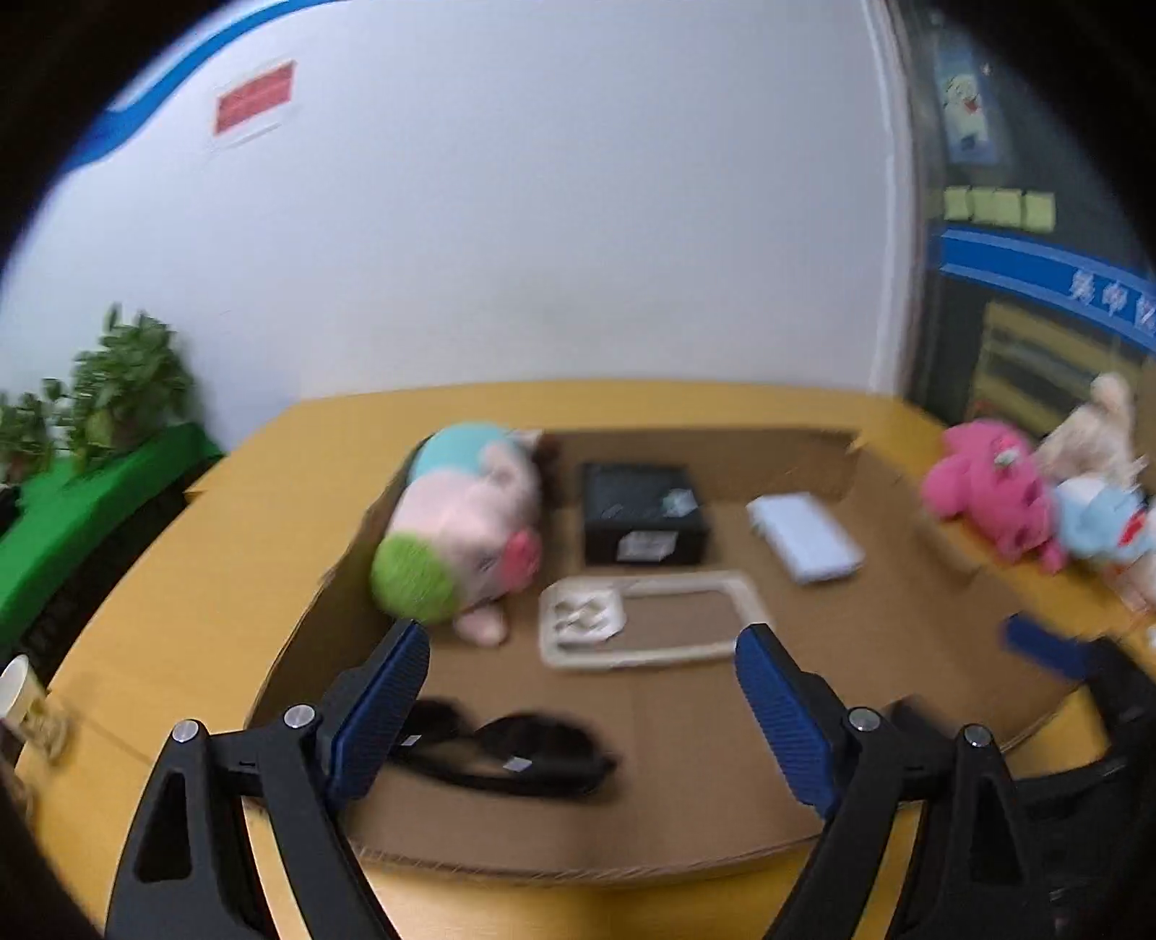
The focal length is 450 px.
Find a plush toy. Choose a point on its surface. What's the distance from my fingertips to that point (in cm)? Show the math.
Where the fingertips would meet: pixel (580, 614), depth ≈ 13.1 cm
Plush toy: pixel (459, 543), depth ≈ 25.9 cm
Ahead = object depth - fingertip depth = 25.9 - 13.1 = 12.8 cm
Right of the fingertips ≈ -7.2 cm
Down from the fingertips ≈ -0.8 cm
Distance = √(ahead² + right² + down²) = √(12.8² + (-7.2)² + (-0.8)²) = 14.7 cm
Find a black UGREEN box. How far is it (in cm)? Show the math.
Location: (640, 510)
Edge pixels: (583, 514), (703, 514)
Span in pixels = 703 - 583 = 120 px
Physical span ≈ 9.7 cm
Distance from the camera = focal length · physical span / span in pixels = 450 · 9.7 / 120 = 36.4 cm
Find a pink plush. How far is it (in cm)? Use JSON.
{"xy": [961, 481], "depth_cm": 39.8}
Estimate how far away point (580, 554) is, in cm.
34.8
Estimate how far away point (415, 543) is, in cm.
25.9
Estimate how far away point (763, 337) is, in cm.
82.2
